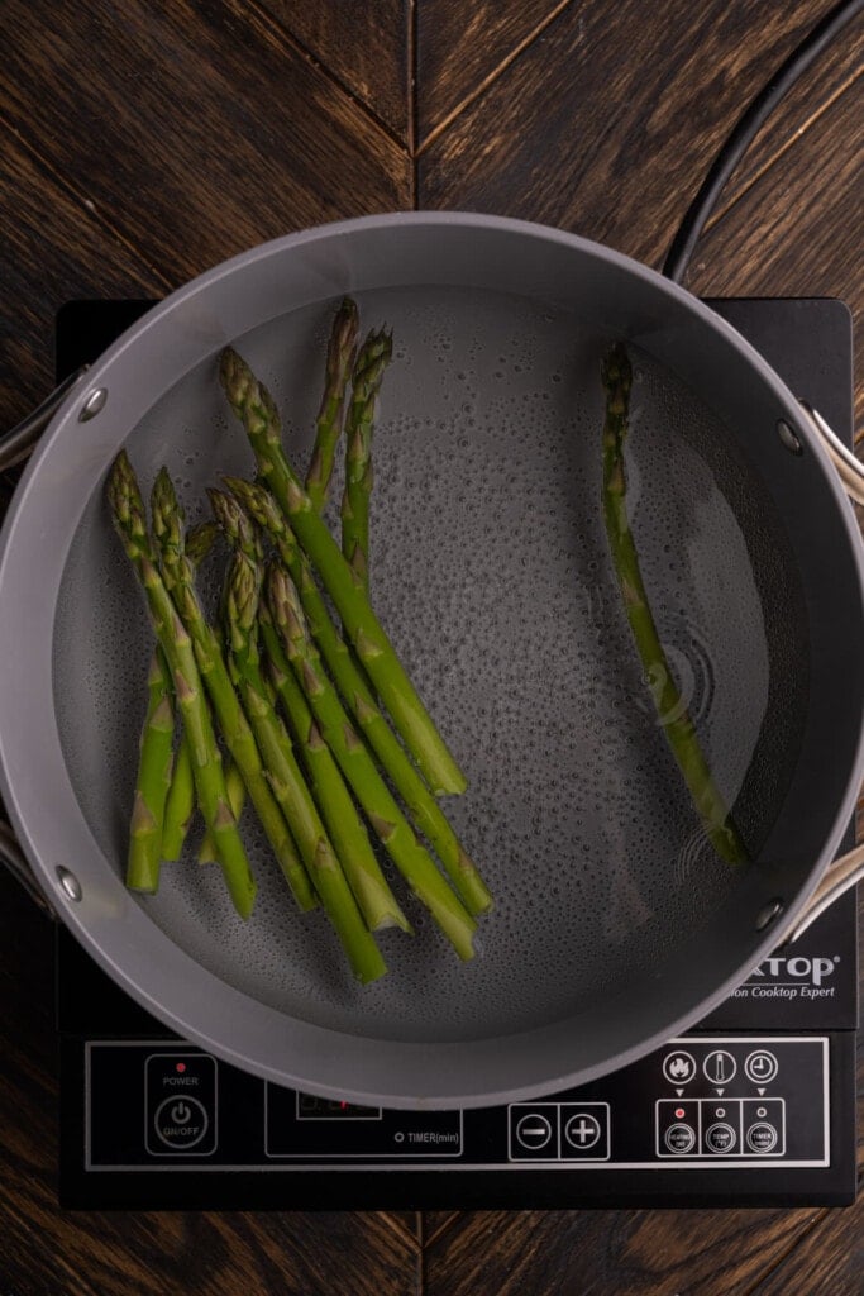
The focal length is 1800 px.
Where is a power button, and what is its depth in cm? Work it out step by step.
Location: (180, 1102)
Edge pixels: (178, 1048), (181, 1154)
Size in the image = √((181 − 178)² + (1154 − 1048)²) = 106 px
Actual size ≈ 3.8 cm
Distance from the camera = focal length × actual size ÷ size in the image = 1800 × 3.8 ÷ 106 = 64.5 cm
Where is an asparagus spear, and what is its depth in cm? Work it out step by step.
Location: (645, 619)
Edge pixels: (606, 356), (726, 861)
Size in the image = √((726 − 606)² + (861 − 356)²) = 519 px
Actual size ≈ 17.9 cm
Distance from the camera = focal length × actual size ÷ size in the image = 1800 × 17.9 ÷ 519 = 62.1 cm
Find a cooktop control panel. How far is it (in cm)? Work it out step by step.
Location: (525, 1134)
Edge pixels: (90, 1119), (825, 1109)
Size in the image = √((825 − 90)² + (1119 − 1109)²) = 735 px
Actual size ≈ 26.1 cm
Distance from the camera = focal length × actual size ÷ size in the image = 1800 × 26.1 ÷ 735 = 63.9 cm
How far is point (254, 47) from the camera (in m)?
0.70
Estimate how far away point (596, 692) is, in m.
0.62
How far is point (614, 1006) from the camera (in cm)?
60.9
